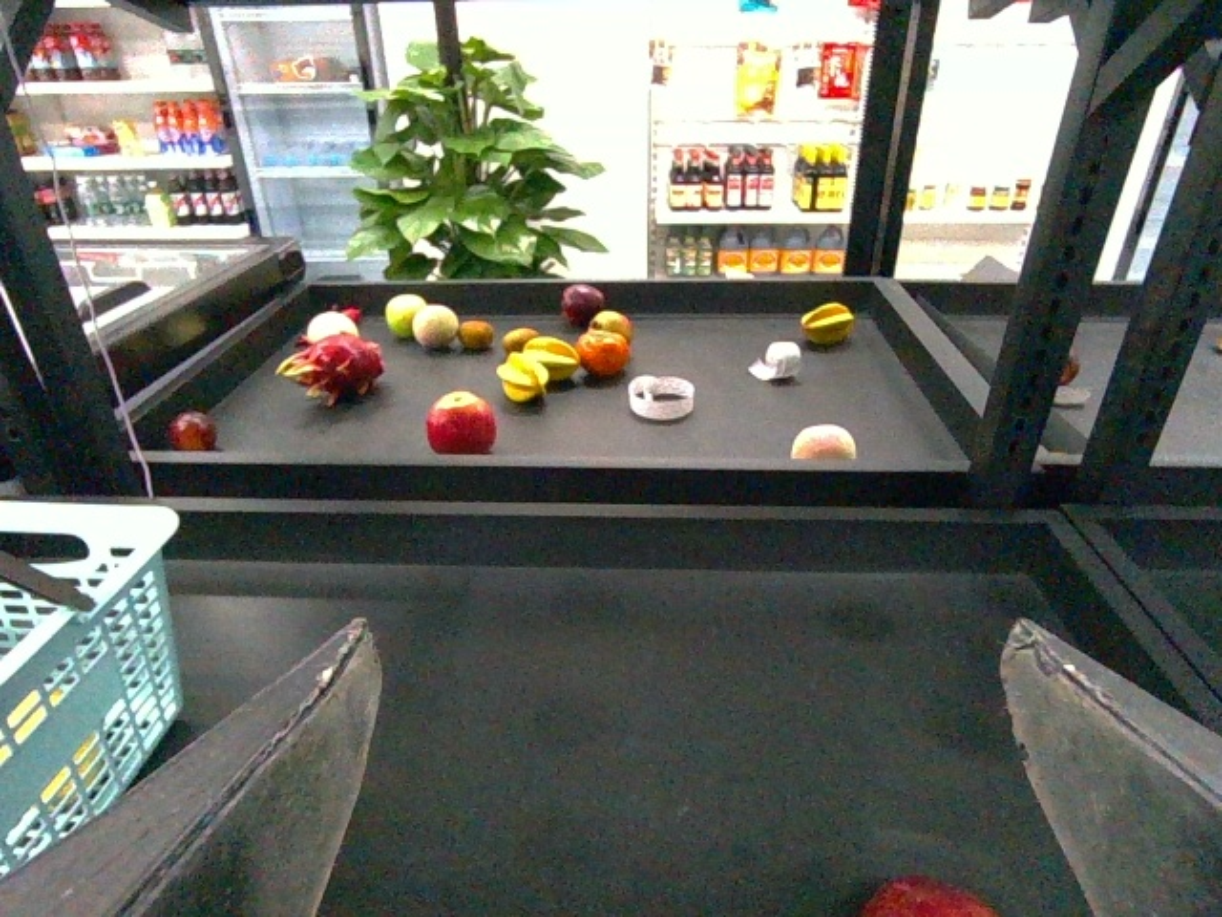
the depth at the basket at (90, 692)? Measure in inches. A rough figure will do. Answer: About 21 inches.
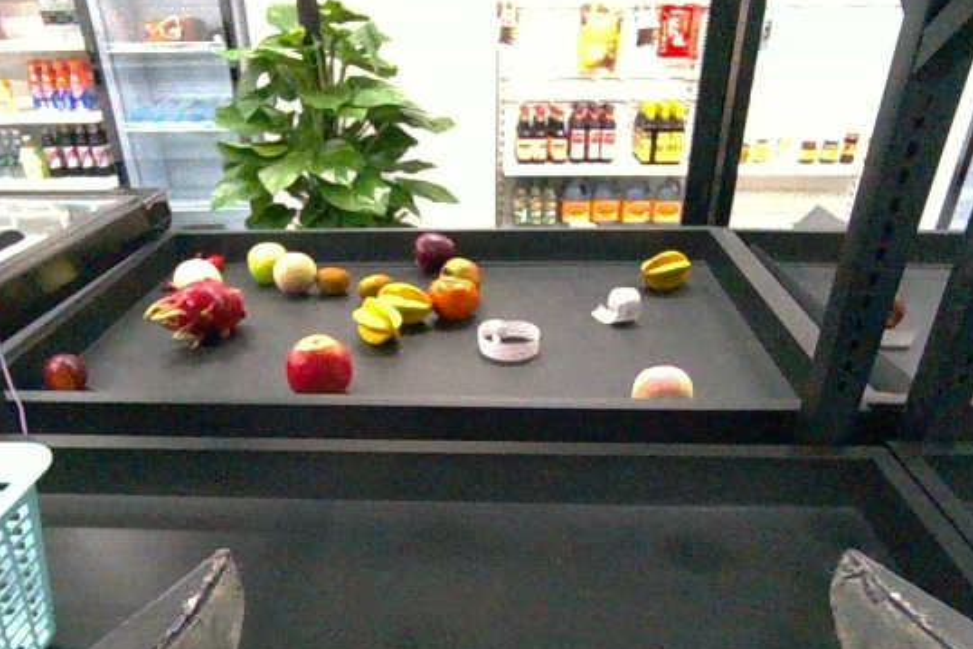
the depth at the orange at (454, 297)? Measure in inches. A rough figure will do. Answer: About 48 inches.
